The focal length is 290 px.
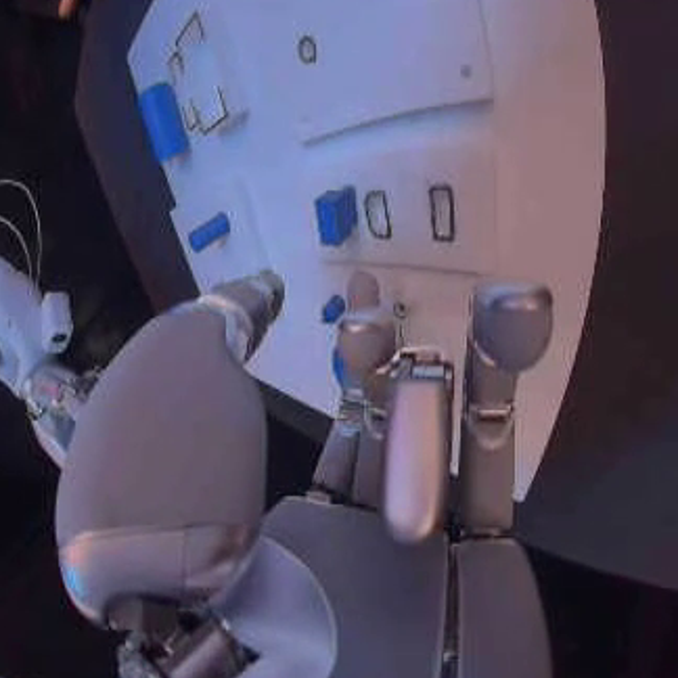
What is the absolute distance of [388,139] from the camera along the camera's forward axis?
13.6cm

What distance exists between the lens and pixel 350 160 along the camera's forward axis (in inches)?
6.00

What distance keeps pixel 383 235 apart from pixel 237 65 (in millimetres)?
141

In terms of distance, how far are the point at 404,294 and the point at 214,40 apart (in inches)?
7.53

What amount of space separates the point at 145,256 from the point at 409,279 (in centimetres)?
50.5

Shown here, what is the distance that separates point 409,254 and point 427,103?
0.217 ft

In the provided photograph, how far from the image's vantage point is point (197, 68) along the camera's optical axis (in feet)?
0.506

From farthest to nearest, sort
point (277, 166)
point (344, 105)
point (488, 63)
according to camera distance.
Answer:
point (277, 166) > point (344, 105) > point (488, 63)

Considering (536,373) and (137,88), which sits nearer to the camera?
(536,373)

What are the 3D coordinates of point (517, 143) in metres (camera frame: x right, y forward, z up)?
(0.083, 0.104, 0.069)

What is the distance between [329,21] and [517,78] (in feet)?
0.308

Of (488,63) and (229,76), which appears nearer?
(488,63)

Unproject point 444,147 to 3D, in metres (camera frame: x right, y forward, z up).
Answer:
(0.053, 0.122, 0.073)

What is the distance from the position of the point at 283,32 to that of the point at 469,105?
110mm

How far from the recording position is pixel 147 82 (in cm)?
20.8

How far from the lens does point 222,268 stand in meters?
0.270

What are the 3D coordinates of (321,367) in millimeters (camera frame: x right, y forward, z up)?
(-17, 278, -22)

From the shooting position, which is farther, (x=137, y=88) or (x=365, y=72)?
(x=137, y=88)

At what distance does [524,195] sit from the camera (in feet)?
0.372

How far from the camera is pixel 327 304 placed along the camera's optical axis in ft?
0.700

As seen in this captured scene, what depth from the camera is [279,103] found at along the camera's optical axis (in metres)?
0.156

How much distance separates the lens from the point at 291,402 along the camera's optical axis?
35.8 cm

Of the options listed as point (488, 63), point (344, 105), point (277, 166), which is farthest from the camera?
point (277, 166)
